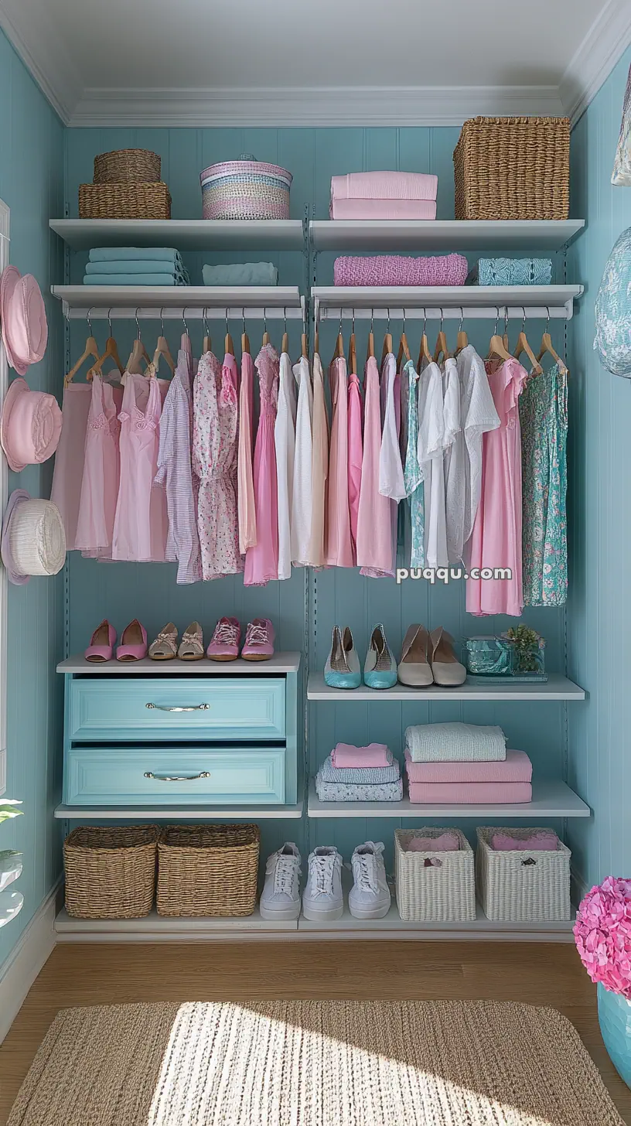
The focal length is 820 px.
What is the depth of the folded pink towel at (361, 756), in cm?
284.6
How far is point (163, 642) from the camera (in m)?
2.887
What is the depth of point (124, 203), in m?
2.738
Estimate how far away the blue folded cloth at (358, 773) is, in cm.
282.8
